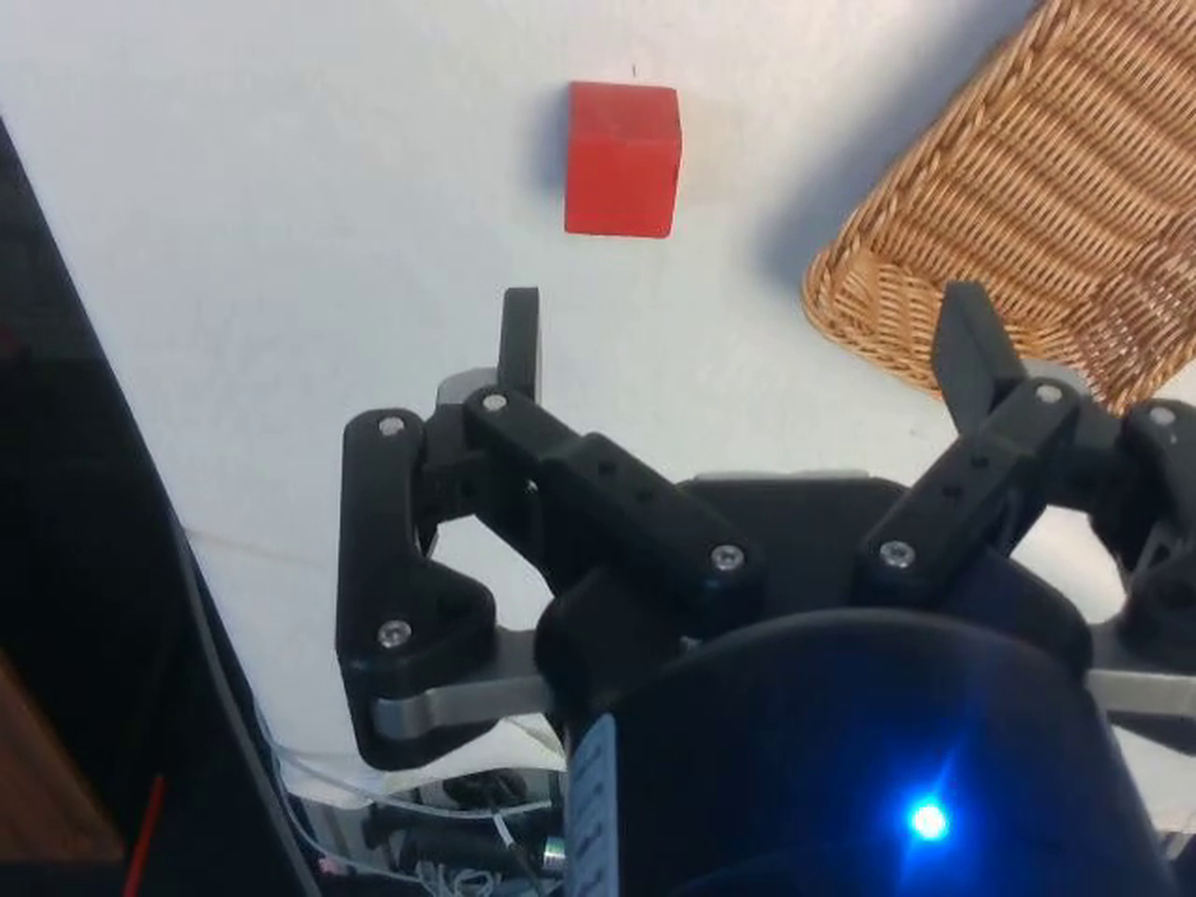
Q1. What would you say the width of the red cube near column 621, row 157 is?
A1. Around 1.9 in.

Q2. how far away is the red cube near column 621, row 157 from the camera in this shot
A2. Around 19.5 in.

